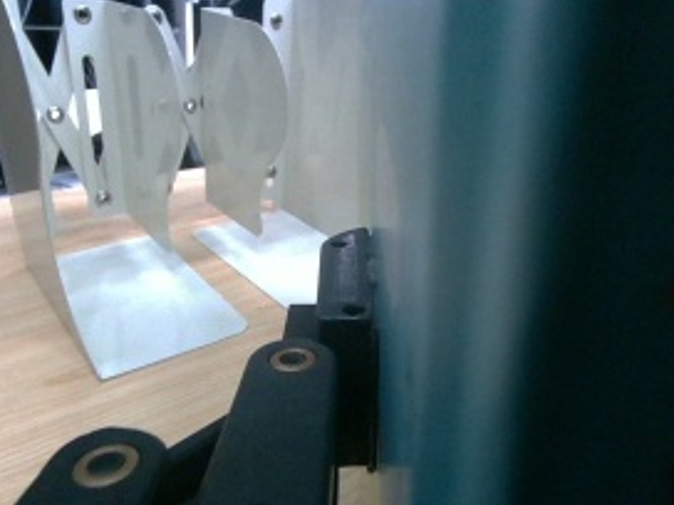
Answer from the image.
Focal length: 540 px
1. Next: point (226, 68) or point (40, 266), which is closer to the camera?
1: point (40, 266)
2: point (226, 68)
1
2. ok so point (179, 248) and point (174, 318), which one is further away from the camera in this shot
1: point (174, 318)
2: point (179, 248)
2
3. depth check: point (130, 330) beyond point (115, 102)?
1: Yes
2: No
2
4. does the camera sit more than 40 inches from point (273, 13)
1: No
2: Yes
1
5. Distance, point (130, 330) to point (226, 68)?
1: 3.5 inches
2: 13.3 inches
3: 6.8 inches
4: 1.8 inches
3
